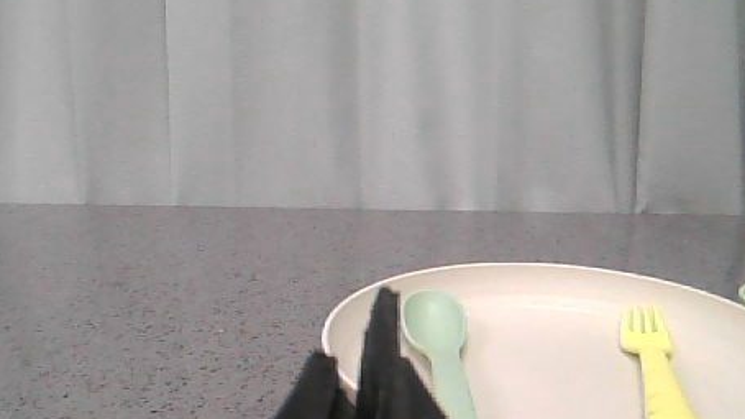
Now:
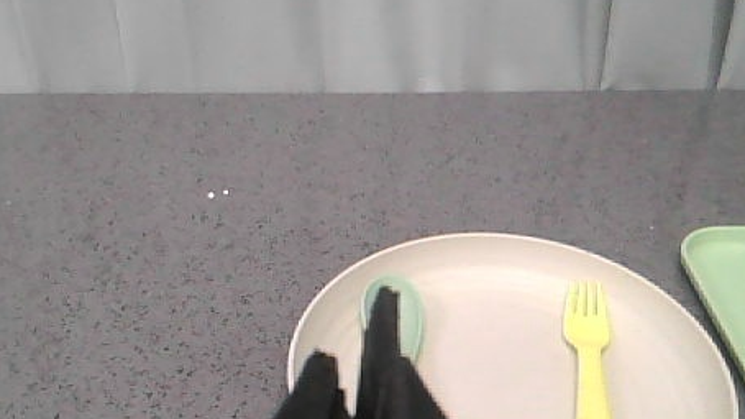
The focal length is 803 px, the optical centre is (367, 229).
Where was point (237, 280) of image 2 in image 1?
[269, 311]
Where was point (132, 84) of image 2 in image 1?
[176, 196]
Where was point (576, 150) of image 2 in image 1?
[617, 244]
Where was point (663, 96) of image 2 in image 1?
[699, 217]
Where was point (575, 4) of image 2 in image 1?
[604, 126]
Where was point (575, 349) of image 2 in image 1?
[635, 355]
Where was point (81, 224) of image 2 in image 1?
[113, 275]
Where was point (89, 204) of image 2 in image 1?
[123, 264]
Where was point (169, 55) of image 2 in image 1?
[215, 167]
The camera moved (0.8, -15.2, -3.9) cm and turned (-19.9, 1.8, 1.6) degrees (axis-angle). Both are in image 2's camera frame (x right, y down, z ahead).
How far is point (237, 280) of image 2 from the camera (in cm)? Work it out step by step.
Same point in image 1: (269, 311)
Lens distortion: small
Corrected for the turn = (269, 311) rotated by (19.9, -1.8, -1.6) degrees = (239, 31)
Disparity in y = 31 - 280 = -249 px
Pixels from centre = 31 - 229 = -198 px
Depth = (focal length · move down - pixels from centre · move ahead) / disparity = (803 · (-15.2) - (-198) · (-3.9)) / (-249) = (-12205.6 - 772.2) / (-249) = -12977.8 / (-249) = 52.1 cm
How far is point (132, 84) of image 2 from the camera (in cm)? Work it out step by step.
Same point in image 1: (176, 196)
Lens distortion: small
Corrected for the turn = (176, 196) rotated by (19.9, -1.8, -1.6) degrees = (128, -95)
Disparity in y = -95 - 84 = -179 px
Pixels from centre = -95 - 229 = -324 px
Depth = (focal length · move down - pixels from centre · move ahead) / disparity = (803 · (-15.2) - (-324) · (-3.9)) / (-179) = (-12205.6 - 1263.6) / (-179) = -13469.2 / (-179) = 75.2 cm
